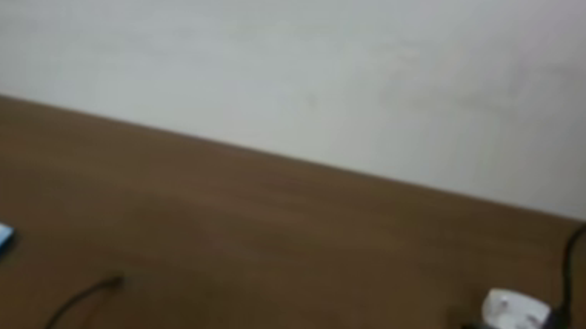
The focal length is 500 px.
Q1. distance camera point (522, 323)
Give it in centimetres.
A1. 45.6 centimetres

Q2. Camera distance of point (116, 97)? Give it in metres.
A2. 0.729 metres

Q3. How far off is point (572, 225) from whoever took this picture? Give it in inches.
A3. 27.0 inches

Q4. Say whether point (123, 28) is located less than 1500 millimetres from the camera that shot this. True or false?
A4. true

